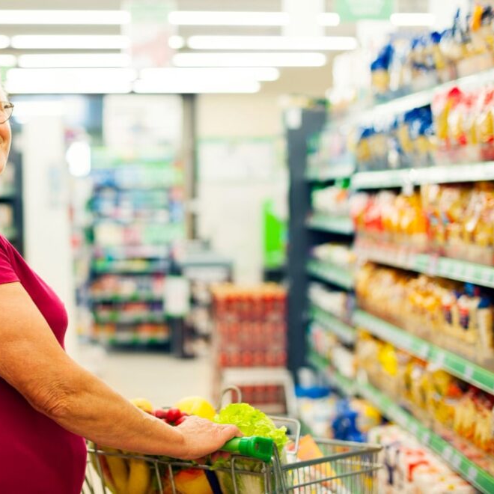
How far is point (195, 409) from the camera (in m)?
1.938
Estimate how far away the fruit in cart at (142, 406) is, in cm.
194.7
